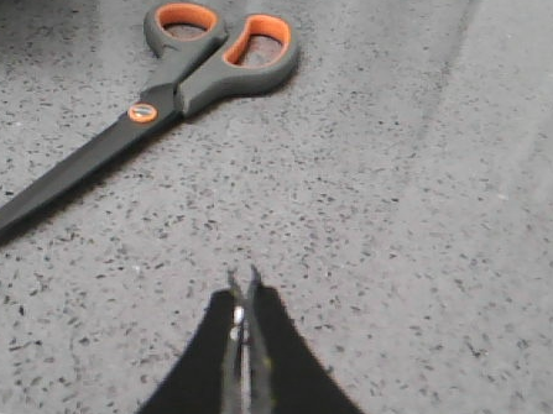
lateral/vertical alignment correction for the scissors at (x=201, y=72)
[millimeters] Format: JSON Count right and down as positive. Answer: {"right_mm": -17, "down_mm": -21}
What distance along the pointing axis separates the jaws from the scissors at (x=201, y=72)? [millimeters] Format: JSON Answer: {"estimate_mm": 147}
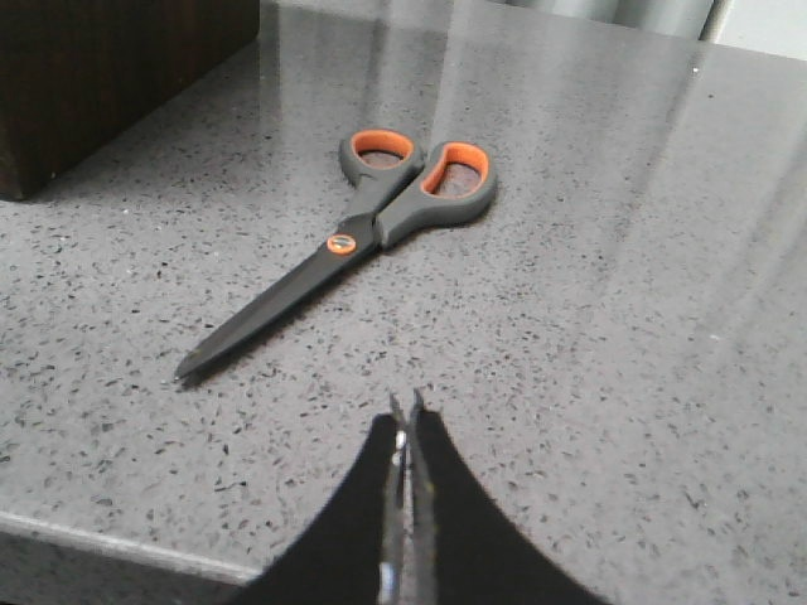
lateral/vertical alignment correction for the scissors at (x=401, y=198)
[millimeters] Format: JSON Positive means right and down. Answer: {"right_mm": -1, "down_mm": -18}
What distance along the pointing axis separates the jaws from the scissors at (x=401, y=198)? [millimeters] Format: JSON Answer: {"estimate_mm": 147}
